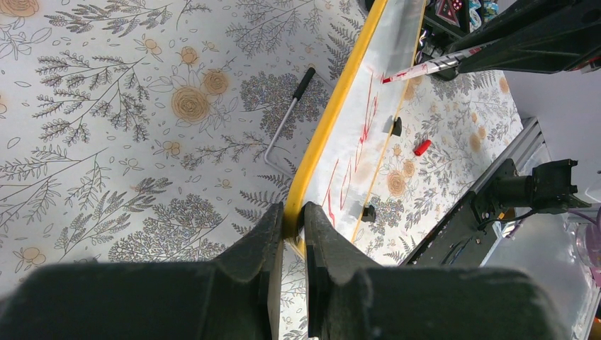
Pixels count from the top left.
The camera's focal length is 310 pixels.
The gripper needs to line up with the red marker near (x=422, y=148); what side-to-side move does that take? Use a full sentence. To line the gripper up with the red marker near (x=422, y=148), it needs to move 208 mm to the right.
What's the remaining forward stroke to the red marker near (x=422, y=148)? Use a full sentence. Ignoring sideways offset, the red marker near (x=422, y=148) is ahead of the fingertips along the tool axis by 285 mm.
